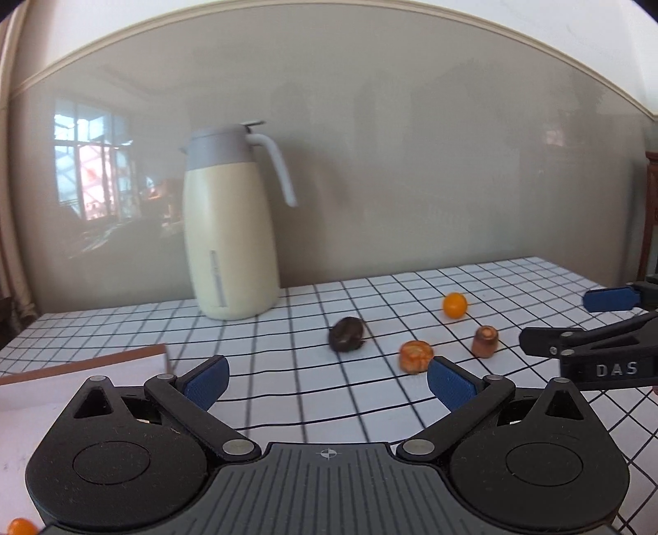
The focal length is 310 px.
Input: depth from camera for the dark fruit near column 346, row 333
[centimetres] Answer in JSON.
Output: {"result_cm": 32.6}
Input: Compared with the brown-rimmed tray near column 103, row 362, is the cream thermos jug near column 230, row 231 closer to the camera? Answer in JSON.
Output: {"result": false}
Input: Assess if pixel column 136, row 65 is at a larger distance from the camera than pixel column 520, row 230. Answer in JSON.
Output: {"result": false}
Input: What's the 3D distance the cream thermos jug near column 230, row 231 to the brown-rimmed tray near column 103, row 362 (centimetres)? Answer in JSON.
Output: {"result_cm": 22.7}
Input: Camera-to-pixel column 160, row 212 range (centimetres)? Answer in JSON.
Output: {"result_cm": 48.6}
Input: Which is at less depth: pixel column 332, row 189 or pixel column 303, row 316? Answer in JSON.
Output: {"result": "pixel column 303, row 316"}
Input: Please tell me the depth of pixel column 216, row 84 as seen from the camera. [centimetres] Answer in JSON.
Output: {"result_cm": 43.0}
